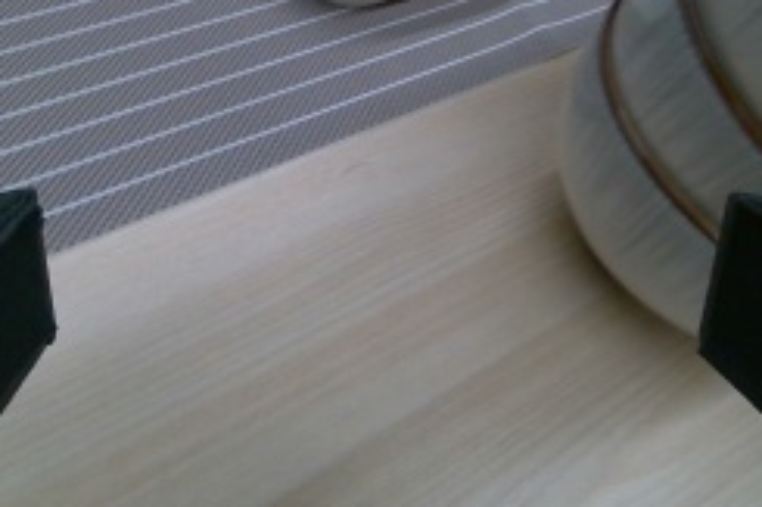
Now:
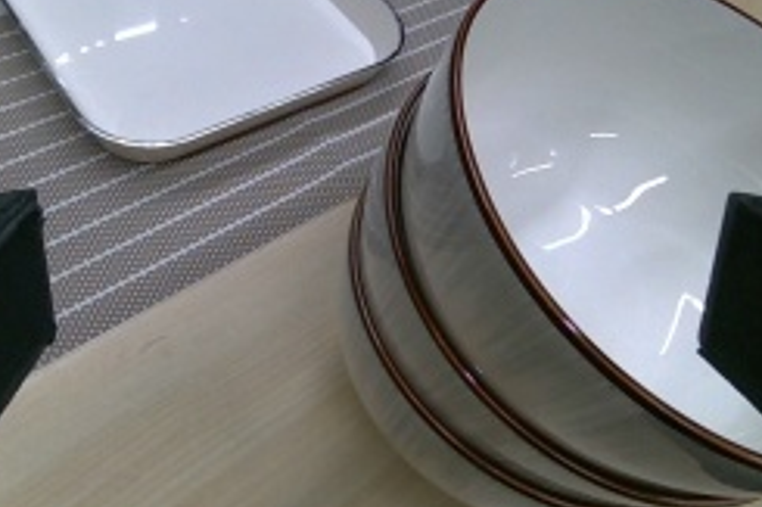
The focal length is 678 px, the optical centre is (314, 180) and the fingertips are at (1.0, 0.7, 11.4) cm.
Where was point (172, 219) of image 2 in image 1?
[372, 58]
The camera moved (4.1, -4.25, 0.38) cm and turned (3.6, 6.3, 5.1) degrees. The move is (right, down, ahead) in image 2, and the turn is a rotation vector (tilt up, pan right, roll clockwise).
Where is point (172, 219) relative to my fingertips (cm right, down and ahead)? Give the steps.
In image 1: (372, 58)
Lens distortion: small
With the camera's turn undone = (372, 58) rotated by (-3.6, -6.3, -5.1) degrees = (288, 100)
Shift in y = 100 - 219 = -119 px
Pixels from centre = 100 - 180 = -80 px
Depth = (focal length * move down - pixels from centre * move ahead) / shift = (678 * (-4.25) - (-80) * 0.38) / (-119) = (-2881.5 - (-30.4)) / (-119) = -2851.1 / (-119) = 24.0 cm
Right of the camera = (x - centre x) * depth / focal length = (172 - 314) * 24.0 / 678 = -5.0 cm
Down from the camera = (y - centre y) * depth / focal length = (219 - 180) * 24.0 / 678 = 1.4 cm
From the fingertips = (right, down, depth) - fingertips = (-5.0, 1.4, 24.0) - (1.0, 0.7, 11.4) = (-6.0, 0.7, 12.6) cm
Between the fingers? no
